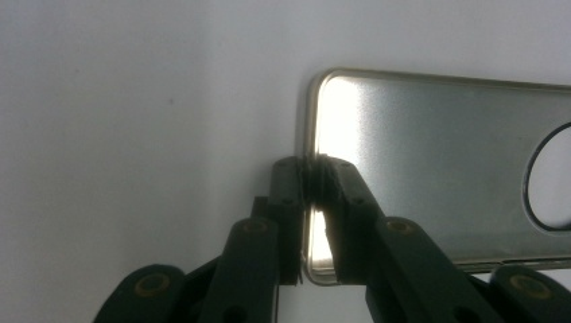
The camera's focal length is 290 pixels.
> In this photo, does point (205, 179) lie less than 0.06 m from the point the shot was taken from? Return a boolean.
False
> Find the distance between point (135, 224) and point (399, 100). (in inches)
4.2 in.
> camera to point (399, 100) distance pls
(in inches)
4.5 in.
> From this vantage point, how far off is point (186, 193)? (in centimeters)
10.3 cm.
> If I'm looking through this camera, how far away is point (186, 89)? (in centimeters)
9.6 cm.
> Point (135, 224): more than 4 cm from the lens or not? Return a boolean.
True
